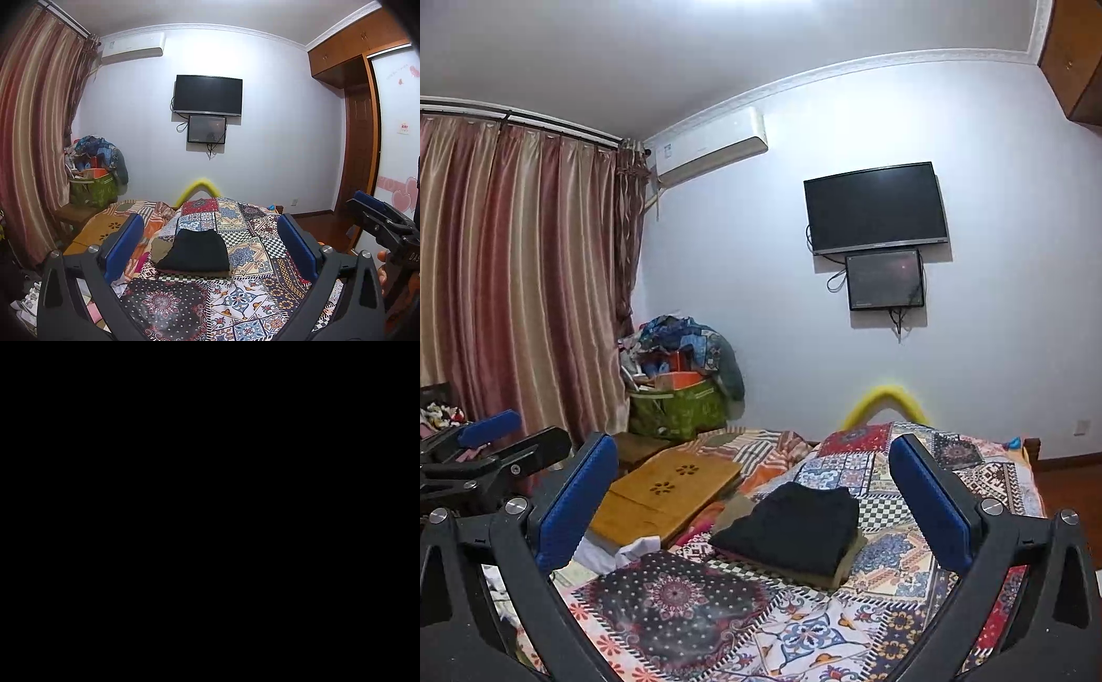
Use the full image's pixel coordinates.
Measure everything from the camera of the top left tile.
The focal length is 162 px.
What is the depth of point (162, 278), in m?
0.465
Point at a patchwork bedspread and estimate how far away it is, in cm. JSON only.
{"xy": [252, 296], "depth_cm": 36.1}
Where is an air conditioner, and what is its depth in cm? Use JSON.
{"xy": [132, 47], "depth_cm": 133.4}
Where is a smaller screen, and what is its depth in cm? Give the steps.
Pixel: (206, 129)
Endpoints: (187, 128), (226, 131)
Apparent size = √((226 - 187)² + (131 - 128)²) = 39 px
Physical size ≈ 40.5 cm
Depth = focal length × physical size / apparent size = 162 × 40.5 / 39 = 168.2 cm
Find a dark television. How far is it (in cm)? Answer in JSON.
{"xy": [208, 95], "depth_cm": 158.4}
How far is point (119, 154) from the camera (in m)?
1.571
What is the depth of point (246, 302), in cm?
33.9
